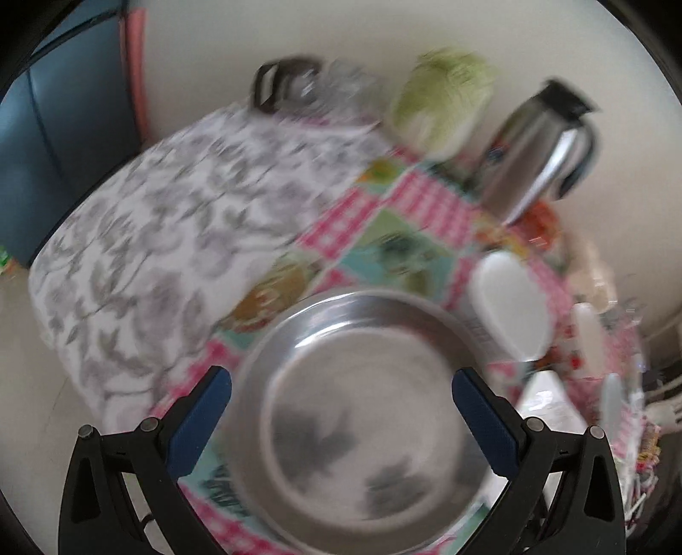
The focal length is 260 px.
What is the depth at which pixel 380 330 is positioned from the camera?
233 millimetres

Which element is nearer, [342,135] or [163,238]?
[163,238]

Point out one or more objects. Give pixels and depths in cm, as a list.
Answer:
- cabbage [443,98]: 26.8 cm

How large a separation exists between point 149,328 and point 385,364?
22.2 cm

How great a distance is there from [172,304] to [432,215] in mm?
328

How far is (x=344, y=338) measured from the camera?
0.745ft

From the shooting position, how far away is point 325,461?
18.0cm

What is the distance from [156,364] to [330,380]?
15.7 centimetres

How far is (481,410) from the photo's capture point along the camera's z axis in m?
0.076

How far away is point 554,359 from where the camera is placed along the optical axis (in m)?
0.249

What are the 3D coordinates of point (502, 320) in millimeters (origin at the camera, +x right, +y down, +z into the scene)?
(148, 24, 205)

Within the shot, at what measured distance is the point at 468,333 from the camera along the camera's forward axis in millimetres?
221

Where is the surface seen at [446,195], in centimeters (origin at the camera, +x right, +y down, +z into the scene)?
(16.4, -15.1, 36.2)

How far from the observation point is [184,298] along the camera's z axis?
21.6 centimetres

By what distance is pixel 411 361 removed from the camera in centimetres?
23.1

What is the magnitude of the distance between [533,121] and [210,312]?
0.469m

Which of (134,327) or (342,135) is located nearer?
(134,327)
